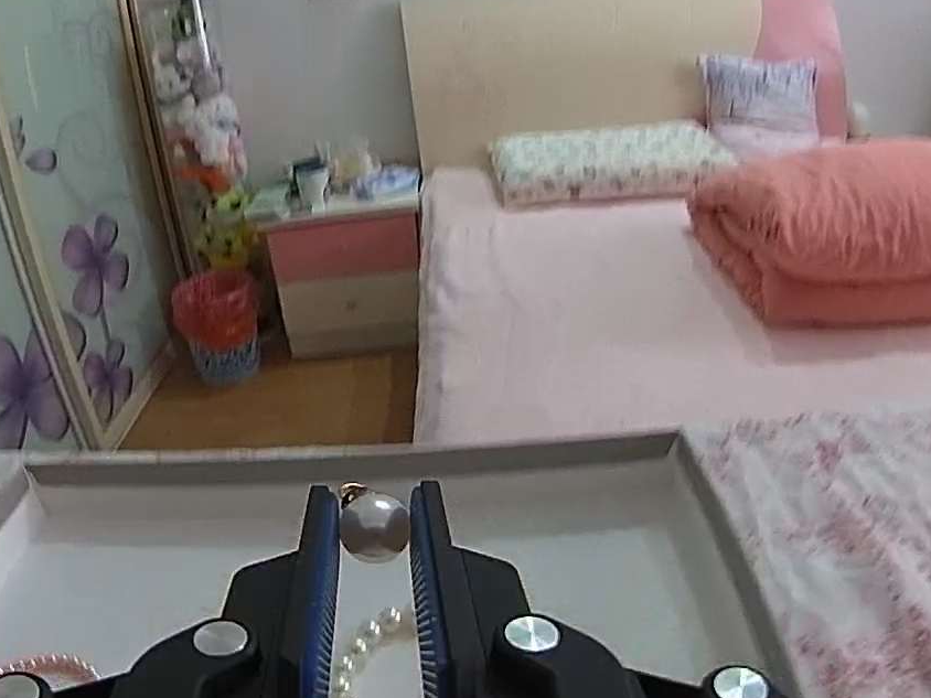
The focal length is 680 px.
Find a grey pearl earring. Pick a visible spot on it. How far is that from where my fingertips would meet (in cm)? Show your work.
Where the fingertips would meet: pixel (381, 522), depth ≈ 12.9 cm
Grey pearl earring: pixel (374, 528), depth ≈ 11.7 cm
Ahead = object depth - fingertip depth = 11.7 - 12.9 = -1.2 cm
Right of the fingertips ≈ -0.1 cm
Down from the fingertips ≈ -0.2 cm
Distance = sqrt(ahead^2 + right^2 + down^2) = sqrt((-1.2)^2 + (-0.1)^2 + (-0.2)^2) = 1.2 cm
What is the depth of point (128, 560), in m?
0.292
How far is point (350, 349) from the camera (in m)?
2.042
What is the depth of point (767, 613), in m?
0.178
